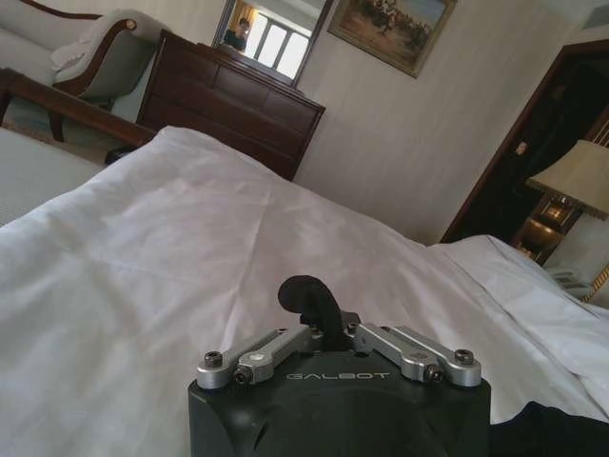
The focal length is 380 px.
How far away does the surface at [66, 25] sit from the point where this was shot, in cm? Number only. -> 259.4
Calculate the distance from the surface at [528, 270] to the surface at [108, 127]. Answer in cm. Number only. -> 135.5
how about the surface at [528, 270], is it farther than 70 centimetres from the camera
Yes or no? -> yes
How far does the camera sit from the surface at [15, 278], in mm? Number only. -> 368
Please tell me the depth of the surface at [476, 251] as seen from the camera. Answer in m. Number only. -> 1.279
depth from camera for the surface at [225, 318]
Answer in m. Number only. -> 0.442
